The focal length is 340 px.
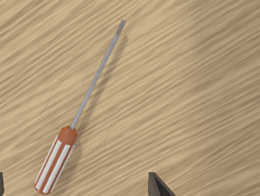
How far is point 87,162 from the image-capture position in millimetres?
258

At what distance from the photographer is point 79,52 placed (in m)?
0.232

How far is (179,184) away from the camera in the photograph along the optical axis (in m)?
0.267

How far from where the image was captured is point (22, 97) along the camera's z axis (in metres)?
0.240

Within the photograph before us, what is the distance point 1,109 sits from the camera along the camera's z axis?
242mm

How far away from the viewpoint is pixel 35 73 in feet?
0.771
